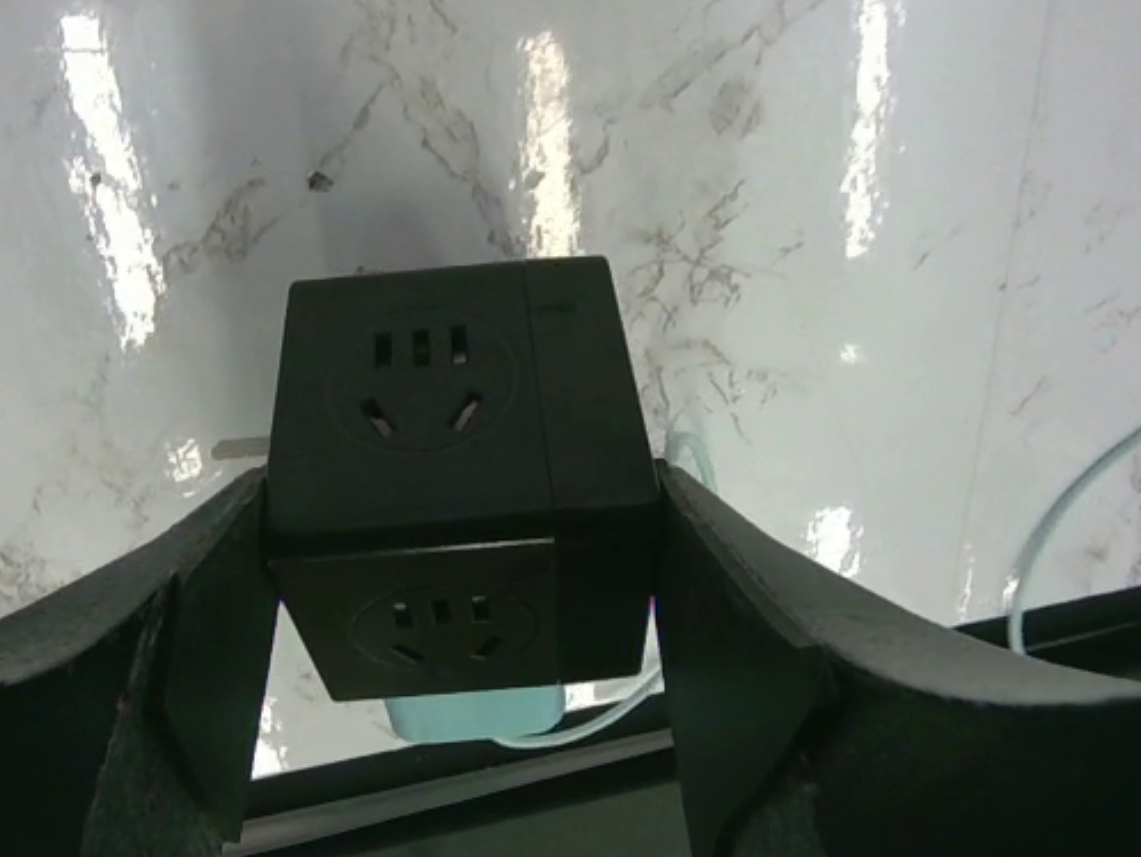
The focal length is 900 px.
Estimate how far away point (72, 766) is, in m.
0.070
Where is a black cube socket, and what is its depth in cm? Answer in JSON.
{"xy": [459, 514], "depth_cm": 12.8}
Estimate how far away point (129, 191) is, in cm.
18.3
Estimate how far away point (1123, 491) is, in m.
0.275
